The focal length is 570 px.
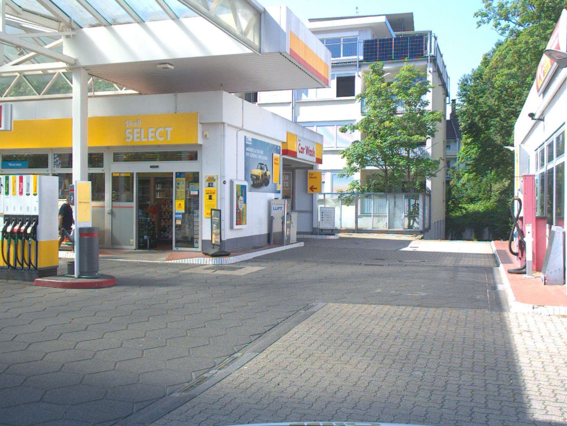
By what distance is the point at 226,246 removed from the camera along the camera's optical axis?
621 inches

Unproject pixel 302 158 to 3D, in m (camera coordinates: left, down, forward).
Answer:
(-0.72, -2.01, 22.22)

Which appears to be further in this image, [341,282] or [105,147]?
[105,147]

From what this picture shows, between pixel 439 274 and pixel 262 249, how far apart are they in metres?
6.15

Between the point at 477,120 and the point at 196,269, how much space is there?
1299 inches

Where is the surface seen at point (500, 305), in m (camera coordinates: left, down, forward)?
(-3.35, 1.37, 8.73)

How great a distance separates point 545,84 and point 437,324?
642 cm

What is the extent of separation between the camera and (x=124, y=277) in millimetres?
11791

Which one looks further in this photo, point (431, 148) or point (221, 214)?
point (431, 148)

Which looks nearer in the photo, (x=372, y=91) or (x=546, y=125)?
(x=546, y=125)

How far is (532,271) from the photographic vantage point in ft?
37.1

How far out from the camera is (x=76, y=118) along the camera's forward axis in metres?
16.0

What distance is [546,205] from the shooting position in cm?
1320

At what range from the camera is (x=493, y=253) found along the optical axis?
18.4 meters

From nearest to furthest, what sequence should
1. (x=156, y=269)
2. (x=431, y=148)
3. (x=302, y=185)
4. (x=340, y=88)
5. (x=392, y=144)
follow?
1. (x=156, y=269)
2. (x=302, y=185)
3. (x=392, y=144)
4. (x=431, y=148)
5. (x=340, y=88)

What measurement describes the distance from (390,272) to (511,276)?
254 centimetres

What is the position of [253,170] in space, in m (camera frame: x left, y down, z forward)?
(0.92, -1.27, 17.95)

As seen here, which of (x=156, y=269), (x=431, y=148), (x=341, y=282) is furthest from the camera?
(x=431, y=148)

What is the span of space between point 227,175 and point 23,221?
5.97m

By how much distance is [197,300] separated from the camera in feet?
30.6

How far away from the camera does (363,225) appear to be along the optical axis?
3285 centimetres

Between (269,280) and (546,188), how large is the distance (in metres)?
6.92

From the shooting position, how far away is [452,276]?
38.7ft
